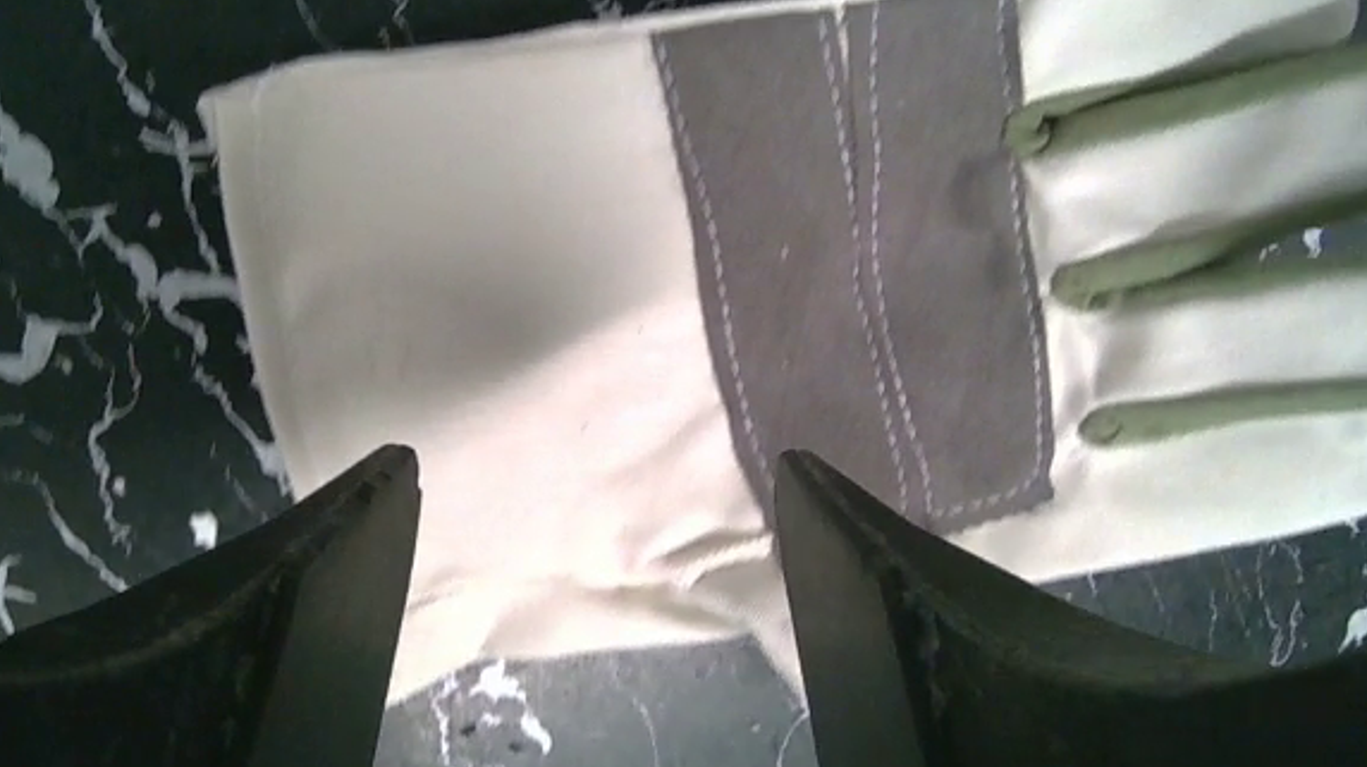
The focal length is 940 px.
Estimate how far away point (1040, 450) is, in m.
0.213
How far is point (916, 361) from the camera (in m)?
0.206
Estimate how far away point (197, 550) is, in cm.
19.0
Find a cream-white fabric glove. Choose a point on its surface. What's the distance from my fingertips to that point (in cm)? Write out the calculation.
Where the fingertips would meet: pixel (596, 470), depth ≈ 14.9 cm
Cream-white fabric glove: pixel (615, 261), depth ≈ 19.2 cm
Forward = object depth - fingertip depth = 19.2 - 14.9 = 4.3 cm
Right of the fingertips ≈ 0.4 cm
Down from the fingertips ≈ -3.7 cm
Distance = √(forward² + right² + down²) = √(4.3² + 0.4² + (-3.7)²) = 5.7 cm
